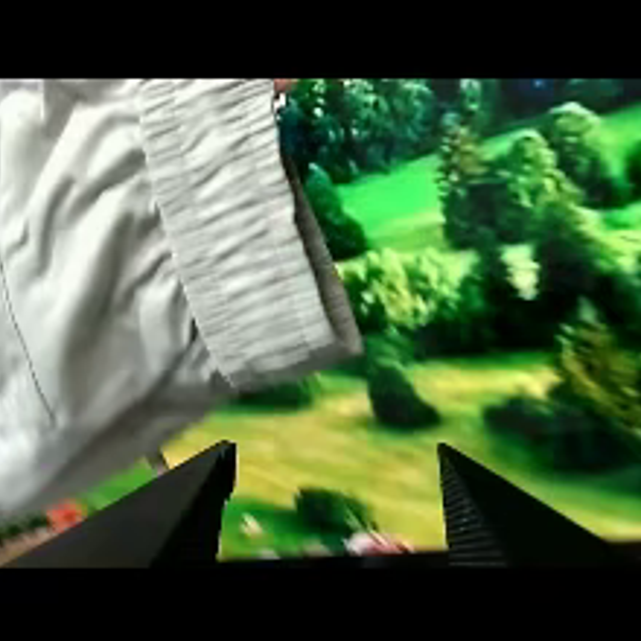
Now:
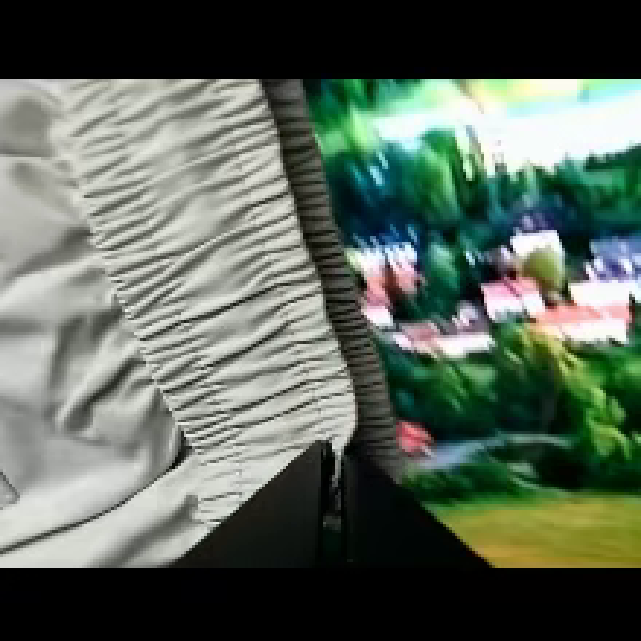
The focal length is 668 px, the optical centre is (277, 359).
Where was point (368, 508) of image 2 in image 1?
on the gripper
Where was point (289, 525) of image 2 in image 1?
on the gripper
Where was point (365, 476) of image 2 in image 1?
on the gripper
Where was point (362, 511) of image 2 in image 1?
on the gripper
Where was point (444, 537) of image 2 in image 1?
on the gripper
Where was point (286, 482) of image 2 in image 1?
on the gripper
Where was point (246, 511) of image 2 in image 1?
on the gripper
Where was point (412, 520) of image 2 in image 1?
on the gripper
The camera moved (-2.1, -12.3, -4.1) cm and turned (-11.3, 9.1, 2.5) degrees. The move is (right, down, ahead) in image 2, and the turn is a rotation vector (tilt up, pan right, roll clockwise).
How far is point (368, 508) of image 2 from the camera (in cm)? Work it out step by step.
In image 1: it moves with the camera, so can't triangulate
Estimated depth ~ 12.5 cm
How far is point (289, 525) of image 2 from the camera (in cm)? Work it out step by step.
In image 1: it moves with the camera, so can't triangulate
Estimated depth ~ 11.6 cm
